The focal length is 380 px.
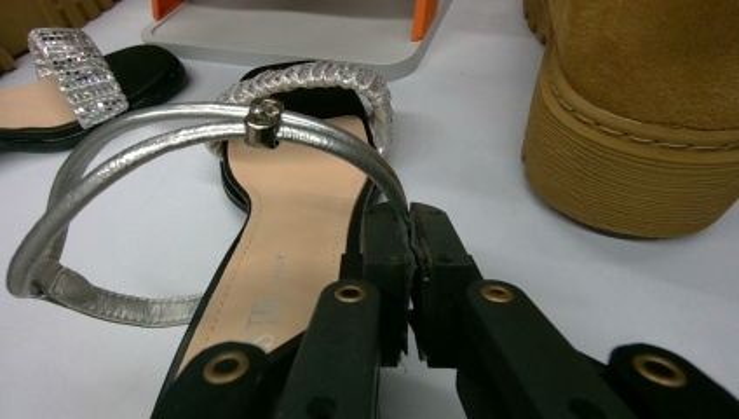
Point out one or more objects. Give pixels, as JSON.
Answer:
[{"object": "silver ankle strap", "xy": [288, 131]}]

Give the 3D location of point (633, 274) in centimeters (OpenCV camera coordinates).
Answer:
(10.4, 2.6, 14.8)

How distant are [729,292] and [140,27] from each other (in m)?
0.453

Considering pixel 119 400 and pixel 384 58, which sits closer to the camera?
pixel 119 400

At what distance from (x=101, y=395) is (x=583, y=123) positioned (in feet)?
0.699

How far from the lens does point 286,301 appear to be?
9.9 cm

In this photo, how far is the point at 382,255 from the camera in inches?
3.20

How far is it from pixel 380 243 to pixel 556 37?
130mm

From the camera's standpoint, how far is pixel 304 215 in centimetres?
15.2

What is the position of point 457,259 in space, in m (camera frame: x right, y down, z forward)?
(0.018, 0.010, 0.078)

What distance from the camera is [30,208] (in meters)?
0.219

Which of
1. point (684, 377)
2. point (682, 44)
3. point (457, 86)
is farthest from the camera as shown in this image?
point (457, 86)

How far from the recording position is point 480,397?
6.8 cm

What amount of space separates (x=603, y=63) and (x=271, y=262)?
0.132m

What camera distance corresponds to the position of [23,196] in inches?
8.90

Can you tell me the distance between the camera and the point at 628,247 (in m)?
0.156

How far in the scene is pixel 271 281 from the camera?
0.122 meters

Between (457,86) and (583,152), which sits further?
(457,86)
